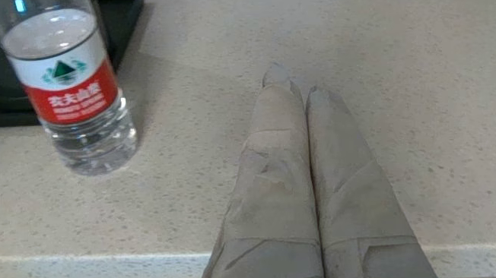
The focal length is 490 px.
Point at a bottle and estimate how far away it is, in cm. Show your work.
Position in the image: (37, 6)
Endpoints: (5, 52), (92, 7)
Size in the image = sqrt((92 - 5)**2 + (52 - 7)**2) = 98 px
Real size ~ 6.2 cm
Depth = focal length * real size / size in the image = 490 * 6.2 / 98 = 31.0 cm
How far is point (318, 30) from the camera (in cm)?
51.5
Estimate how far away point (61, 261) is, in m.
0.337
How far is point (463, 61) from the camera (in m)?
0.458
